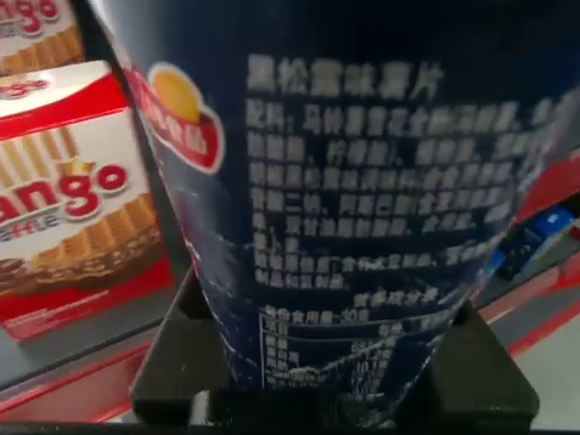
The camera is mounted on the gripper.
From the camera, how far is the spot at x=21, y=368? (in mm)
~227 mm.
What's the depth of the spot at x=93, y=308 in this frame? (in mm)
~248 mm.
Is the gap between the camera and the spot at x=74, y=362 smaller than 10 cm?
No.
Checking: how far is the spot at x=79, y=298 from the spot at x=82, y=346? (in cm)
~3.0 cm.
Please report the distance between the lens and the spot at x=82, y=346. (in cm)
~23.8 cm.
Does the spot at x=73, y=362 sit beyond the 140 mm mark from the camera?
Yes.
